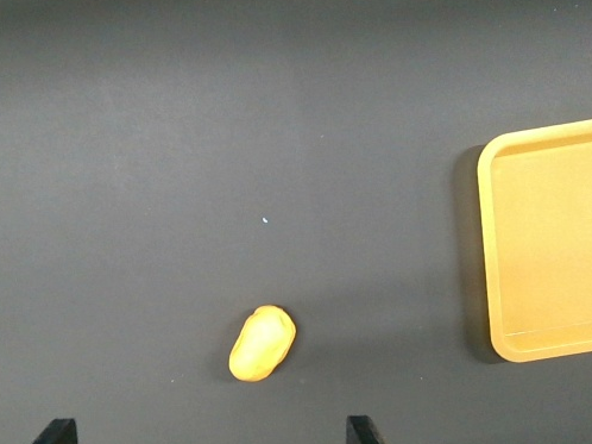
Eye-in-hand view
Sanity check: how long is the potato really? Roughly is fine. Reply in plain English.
Maybe 93 mm.
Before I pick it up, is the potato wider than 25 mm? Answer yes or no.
yes
